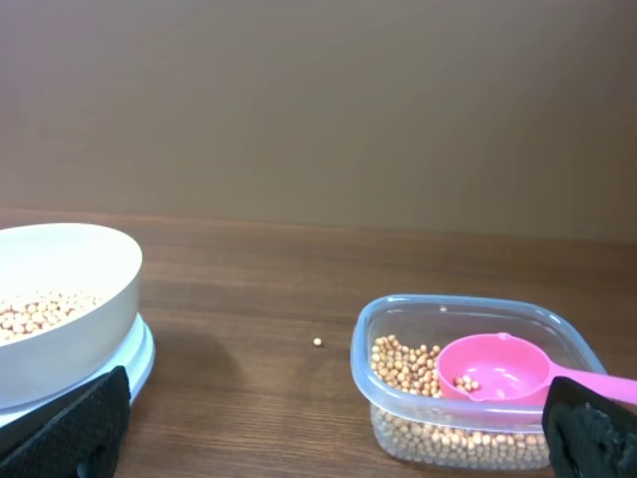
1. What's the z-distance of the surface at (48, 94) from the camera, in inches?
23.3 in
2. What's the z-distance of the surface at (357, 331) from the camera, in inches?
11.8 in
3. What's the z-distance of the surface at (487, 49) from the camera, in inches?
20.2 in
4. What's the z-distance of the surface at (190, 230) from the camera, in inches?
24.2 in
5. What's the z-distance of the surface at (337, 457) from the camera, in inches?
11.4 in
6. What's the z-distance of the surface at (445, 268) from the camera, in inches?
20.7 in
